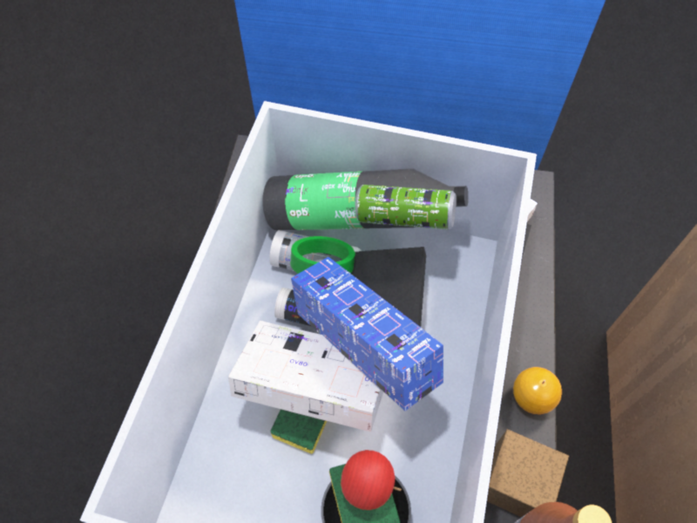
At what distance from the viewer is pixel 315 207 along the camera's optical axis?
3.208ft

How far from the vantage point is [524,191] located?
871 mm

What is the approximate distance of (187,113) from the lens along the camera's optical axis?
2.074 metres

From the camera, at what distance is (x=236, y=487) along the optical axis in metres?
0.886

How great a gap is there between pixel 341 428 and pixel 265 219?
1.183 feet

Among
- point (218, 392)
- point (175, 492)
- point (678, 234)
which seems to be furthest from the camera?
point (678, 234)

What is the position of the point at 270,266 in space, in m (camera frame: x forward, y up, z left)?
(1.063, -0.008, 0.128)

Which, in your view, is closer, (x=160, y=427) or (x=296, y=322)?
(x=160, y=427)

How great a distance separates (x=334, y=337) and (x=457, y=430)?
0.806 ft

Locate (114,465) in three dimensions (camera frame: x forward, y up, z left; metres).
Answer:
(0.691, -0.219, 0.250)

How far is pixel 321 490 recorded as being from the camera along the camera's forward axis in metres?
0.884

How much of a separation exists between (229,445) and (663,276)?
983 millimetres

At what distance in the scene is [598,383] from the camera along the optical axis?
1.617 meters

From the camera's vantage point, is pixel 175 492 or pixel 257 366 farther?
pixel 175 492

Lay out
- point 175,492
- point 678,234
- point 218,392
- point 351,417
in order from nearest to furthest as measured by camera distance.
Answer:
point 351,417, point 175,492, point 218,392, point 678,234

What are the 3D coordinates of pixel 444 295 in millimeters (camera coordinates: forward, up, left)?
(1036, -54, -154)

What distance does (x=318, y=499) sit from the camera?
87.9 cm

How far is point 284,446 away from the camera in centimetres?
91.4

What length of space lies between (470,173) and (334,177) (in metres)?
0.205

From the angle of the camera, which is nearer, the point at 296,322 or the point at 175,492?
the point at 175,492

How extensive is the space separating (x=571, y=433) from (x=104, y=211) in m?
1.405

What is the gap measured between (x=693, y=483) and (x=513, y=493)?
20.28 inches

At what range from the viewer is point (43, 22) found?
2.294 meters
